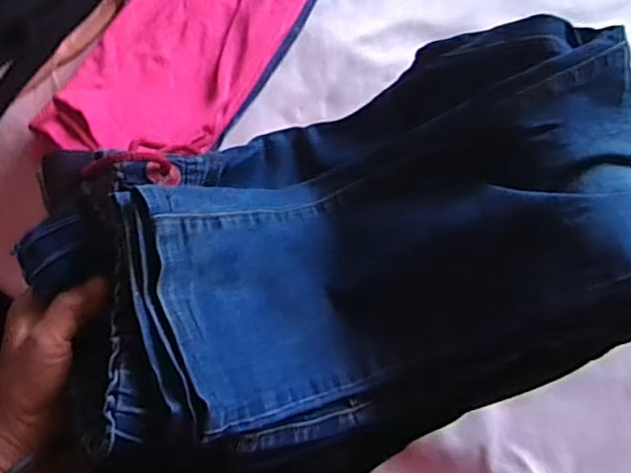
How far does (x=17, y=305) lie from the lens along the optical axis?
13.82 inches

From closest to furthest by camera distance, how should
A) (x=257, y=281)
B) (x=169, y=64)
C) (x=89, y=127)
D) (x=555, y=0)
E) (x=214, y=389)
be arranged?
(x=214, y=389) → (x=257, y=281) → (x=89, y=127) → (x=169, y=64) → (x=555, y=0)

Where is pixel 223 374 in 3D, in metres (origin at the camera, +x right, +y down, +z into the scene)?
(-0.051, 0.076, 0.327)

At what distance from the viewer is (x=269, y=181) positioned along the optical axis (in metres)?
0.461

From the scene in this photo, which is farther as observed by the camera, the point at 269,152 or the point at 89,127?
the point at 89,127

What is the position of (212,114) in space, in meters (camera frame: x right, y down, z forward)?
(-0.117, -0.138, 0.667)

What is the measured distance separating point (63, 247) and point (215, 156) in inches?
4.52

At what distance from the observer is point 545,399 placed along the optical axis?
25.94 inches

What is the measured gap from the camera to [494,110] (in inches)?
15.80

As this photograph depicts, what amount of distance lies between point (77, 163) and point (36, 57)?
14.45 inches

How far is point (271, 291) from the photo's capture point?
391 millimetres

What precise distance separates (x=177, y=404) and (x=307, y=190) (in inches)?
7.72

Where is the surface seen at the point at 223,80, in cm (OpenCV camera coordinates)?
(-10.6, -17.7, 67.2)

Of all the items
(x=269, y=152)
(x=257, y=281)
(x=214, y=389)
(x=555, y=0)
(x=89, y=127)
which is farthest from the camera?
(x=555, y=0)

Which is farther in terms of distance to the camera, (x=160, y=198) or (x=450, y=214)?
(x=450, y=214)

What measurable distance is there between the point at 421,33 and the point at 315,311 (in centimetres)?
47.4

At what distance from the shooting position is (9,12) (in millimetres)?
611

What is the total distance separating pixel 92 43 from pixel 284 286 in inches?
18.34

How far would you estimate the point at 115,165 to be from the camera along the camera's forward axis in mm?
352

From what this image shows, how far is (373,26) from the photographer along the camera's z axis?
753 millimetres

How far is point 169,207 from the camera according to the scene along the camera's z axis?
0.340 m

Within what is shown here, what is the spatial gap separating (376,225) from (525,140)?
0.366 feet

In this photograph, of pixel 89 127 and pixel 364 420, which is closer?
pixel 364 420
